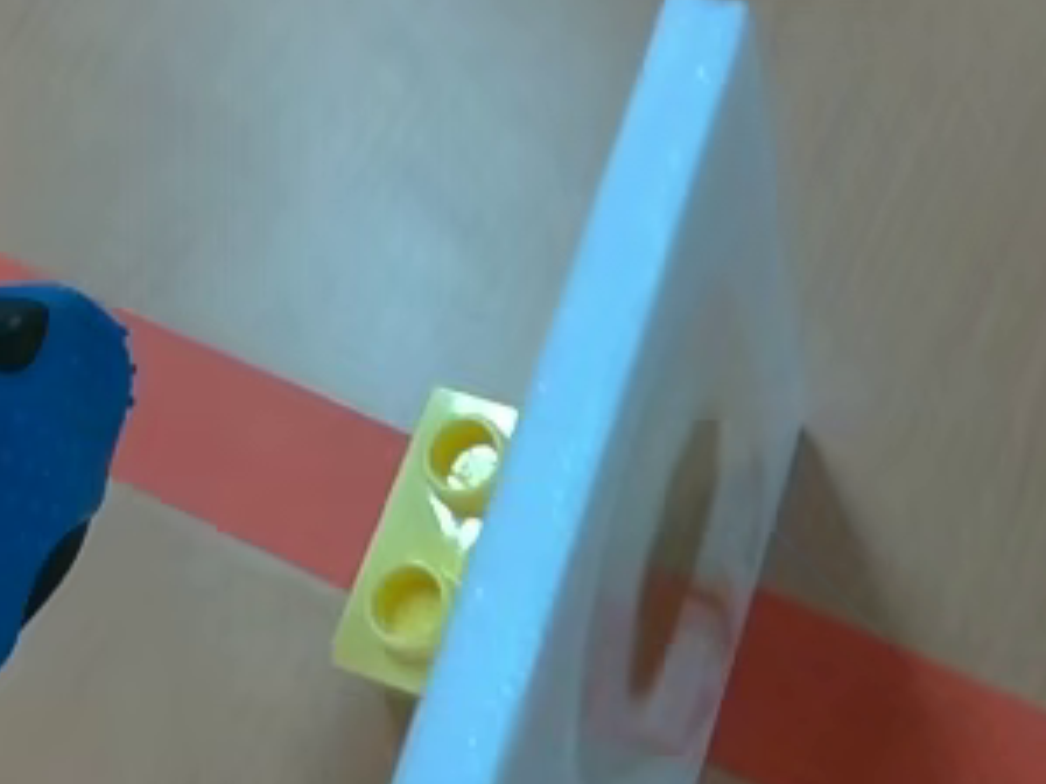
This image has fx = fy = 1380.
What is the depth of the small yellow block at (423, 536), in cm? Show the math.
Physical size ≈ 3.3 cm
Endpoints: (371, 680), (474, 397)
Size in the image = √((474 − 371)² + (680 − 397)²) = 301 px
Distance = focal length × physical size / size in the image = 1380 × 3.3 / 301 = 15.1 cm
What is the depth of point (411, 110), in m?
0.195
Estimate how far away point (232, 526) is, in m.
0.173
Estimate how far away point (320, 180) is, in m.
0.192
